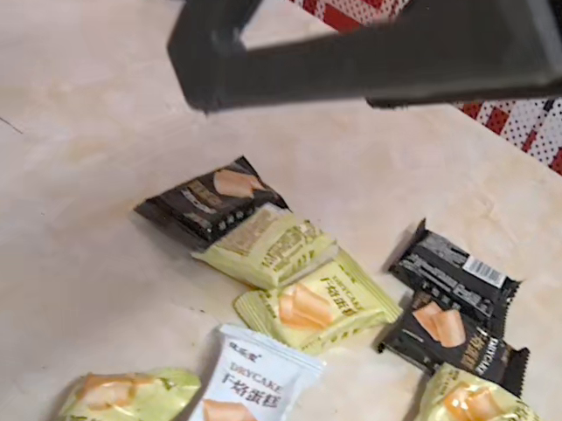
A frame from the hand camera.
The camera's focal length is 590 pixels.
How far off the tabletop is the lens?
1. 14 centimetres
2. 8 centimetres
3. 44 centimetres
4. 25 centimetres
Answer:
4. 25 centimetres
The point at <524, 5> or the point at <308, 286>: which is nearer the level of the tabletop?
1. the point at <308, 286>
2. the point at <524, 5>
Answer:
1. the point at <308, 286>
